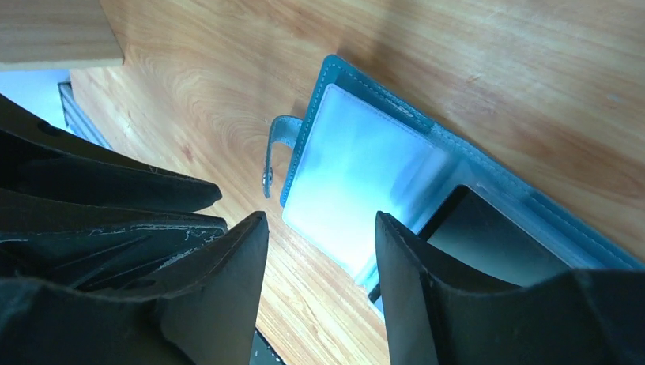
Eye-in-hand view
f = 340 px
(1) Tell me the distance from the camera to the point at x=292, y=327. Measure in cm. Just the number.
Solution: 27.1
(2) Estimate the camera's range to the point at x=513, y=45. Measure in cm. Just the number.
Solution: 11.4
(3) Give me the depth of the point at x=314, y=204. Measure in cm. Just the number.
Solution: 18.2
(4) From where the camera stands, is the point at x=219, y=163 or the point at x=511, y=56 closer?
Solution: point at x=511, y=56
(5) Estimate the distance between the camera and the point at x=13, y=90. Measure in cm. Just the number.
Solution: 51.5
